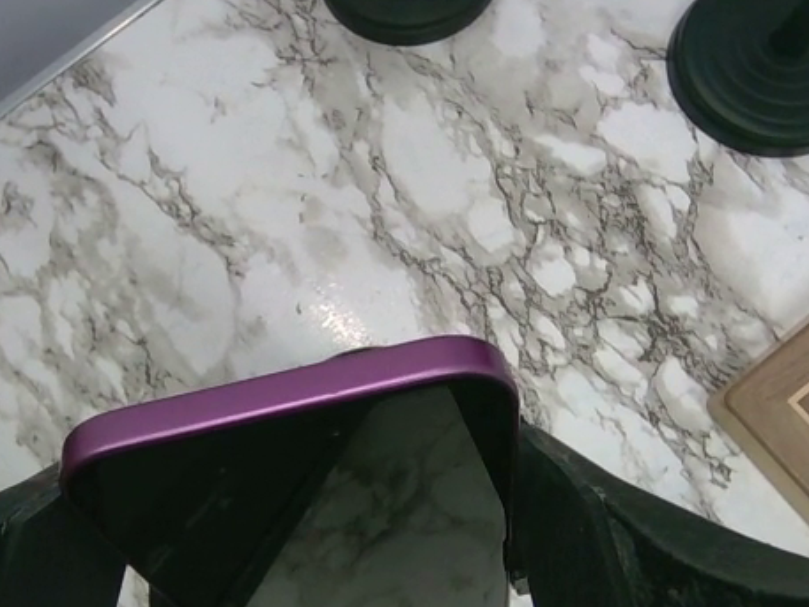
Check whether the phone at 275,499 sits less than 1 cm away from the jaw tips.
no
